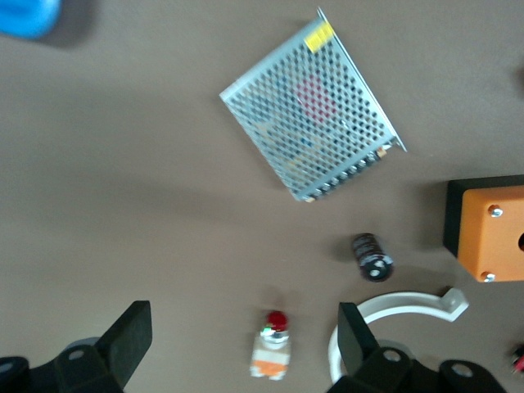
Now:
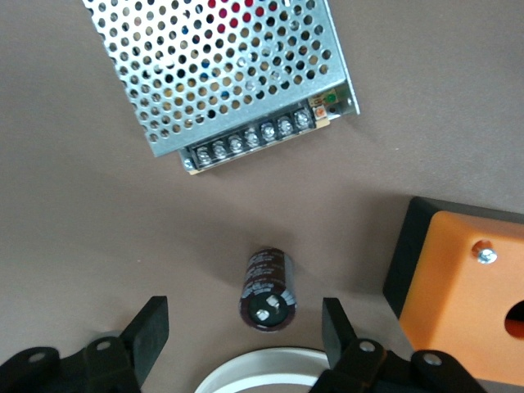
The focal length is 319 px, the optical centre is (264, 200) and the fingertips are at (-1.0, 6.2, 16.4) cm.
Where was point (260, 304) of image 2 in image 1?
[371, 267]
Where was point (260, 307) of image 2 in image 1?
[371, 268]
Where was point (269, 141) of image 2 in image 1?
[354, 173]
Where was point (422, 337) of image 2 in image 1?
[473, 264]
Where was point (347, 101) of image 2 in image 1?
[397, 144]
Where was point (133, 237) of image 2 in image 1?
[278, 247]
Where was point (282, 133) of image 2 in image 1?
[361, 167]
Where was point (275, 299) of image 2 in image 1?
[379, 262]
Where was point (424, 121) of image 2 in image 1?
[446, 135]
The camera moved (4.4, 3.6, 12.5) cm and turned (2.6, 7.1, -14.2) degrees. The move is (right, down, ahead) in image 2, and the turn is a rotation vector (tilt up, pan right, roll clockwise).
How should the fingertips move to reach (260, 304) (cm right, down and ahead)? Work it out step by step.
Same point in image 1: (371, 267)
Lens distortion: small
With the camera's turn undone = (371, 267) rotated by (-2.6, -7.1, 14.2) degrees = (309, 299)
Parallax in x = 309 - 260 = 49 px
Pixels from centre = 309 - 264 = 45 px
Depth = (focal length * move right - pixels from centre * move ahead) / parallax = (319 * 4.4 - 45 * 12.5) / 49 = (1403.6 - 562.5) / 49 = 841.1 / 49 = 17.2 cm
Right of the camera = (x - centre x) * depth / focal length = (260 - 264) * 17.2 / 319 = -0.2 cm
Down from the camera = (y - centre y) * depth / focal length = (304 - 200) * 17.2 / 319 = 5.6 cm
Offset = (right, down, depth) - fingertips = (-0.2, 5.6, 17.2) - (-1.0, 6.2, 16.4) = (0.8, -0.6, 0.8) cm
Between the fingers? maybe
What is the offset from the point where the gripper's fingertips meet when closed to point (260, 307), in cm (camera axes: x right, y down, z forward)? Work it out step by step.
Same point in image 1: (371, 268)
Lens distortion: small
With the camera's turn undone = (371, 268) rotated by (-2.6, -7.1, 14.2) degrees = (309, 300)
Parallax in x = 309 - 260 = 49 px
Pixels from centre = 309 - 264 = 45 px
Depth = (focal length * move right - pixels from centre * move ahead) / parallax = (319 * 4.4 - 45 * 12.5) / 49 = (1403.6 - 562.5) / 49 = 841.1 / 49 = 17.2 cm
Right of the camera = (x - centre x) * depth / focal length = (260 - 264) * 17.2 / 319 = -0.2 cm
Down from the camera = (y - centre y) * depth / focal length = (307 - 200) * 17.2 / 319 = 5.8 cm
Offset = (right, down, depth) - fingertips = (-0.2, 5.8, 17.2) - (-1.0, 6.2, 16.4) = (0.8, -0.4, 0.8) cm
Between the fingers? maybe
